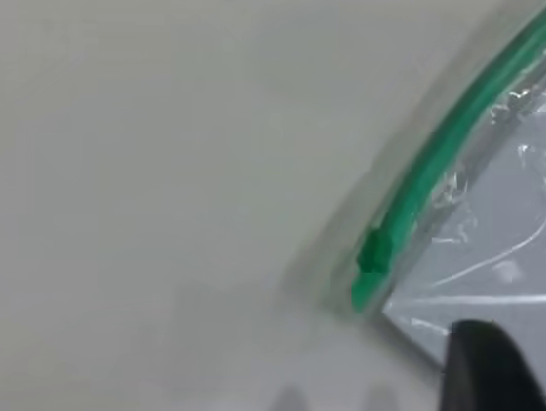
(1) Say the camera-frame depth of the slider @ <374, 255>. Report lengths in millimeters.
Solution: About 217 millimetres
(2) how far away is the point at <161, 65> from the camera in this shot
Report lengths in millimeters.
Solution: About 229 millimetres
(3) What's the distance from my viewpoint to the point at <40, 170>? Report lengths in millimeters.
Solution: About 213 millimetres
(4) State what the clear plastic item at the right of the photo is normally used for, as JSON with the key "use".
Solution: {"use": "holding and storing items"}
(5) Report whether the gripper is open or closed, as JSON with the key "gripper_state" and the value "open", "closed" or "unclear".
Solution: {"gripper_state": "unclear"}
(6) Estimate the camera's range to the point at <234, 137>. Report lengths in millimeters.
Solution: About 224 millimetres
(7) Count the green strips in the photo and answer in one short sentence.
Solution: There is one green strip.
